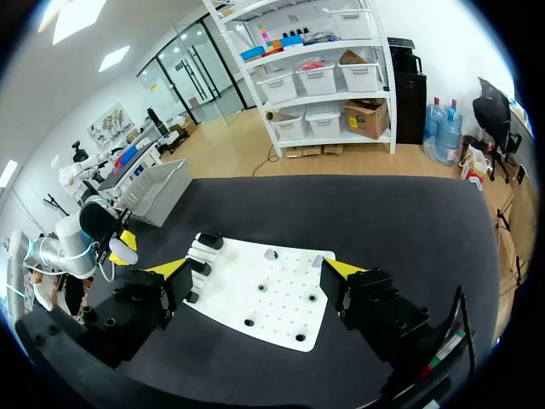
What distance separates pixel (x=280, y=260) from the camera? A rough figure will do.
Maybe 1 ft.

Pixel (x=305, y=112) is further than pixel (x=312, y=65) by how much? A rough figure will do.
The gap is 2 ft.

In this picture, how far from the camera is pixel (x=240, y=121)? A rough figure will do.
Around 10 ft.

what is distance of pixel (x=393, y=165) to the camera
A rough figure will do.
Roughly 4 ft from the viewpoint.

